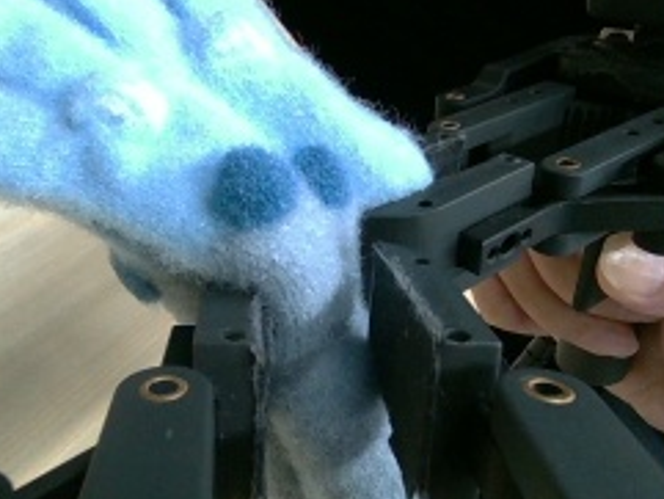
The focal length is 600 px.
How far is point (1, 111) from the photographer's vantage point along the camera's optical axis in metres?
0.07

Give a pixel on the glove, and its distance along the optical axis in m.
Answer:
[139,161], 0.076 m

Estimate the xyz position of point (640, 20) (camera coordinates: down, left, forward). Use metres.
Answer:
(-0.064, -0.085, 0.176)

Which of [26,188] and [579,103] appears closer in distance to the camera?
[26,188]

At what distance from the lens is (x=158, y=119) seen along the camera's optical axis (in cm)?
7.8

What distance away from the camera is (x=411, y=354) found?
0.07 metres

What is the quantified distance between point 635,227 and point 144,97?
10.7 cm

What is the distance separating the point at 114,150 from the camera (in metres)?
0.07

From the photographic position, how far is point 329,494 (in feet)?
0.28

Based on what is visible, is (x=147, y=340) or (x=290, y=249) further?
(x=147, y=340)

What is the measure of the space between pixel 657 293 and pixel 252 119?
0.412 feet

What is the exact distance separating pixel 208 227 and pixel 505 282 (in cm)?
15.2

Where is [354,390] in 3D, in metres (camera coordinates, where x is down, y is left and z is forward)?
(0.020, -0.003, 0.087)

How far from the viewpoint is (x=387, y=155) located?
100mm

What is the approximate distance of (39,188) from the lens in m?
0.07

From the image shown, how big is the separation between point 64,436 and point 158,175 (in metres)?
0.14

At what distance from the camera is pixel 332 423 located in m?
0.08

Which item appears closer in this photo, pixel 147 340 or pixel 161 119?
pixel 161 119
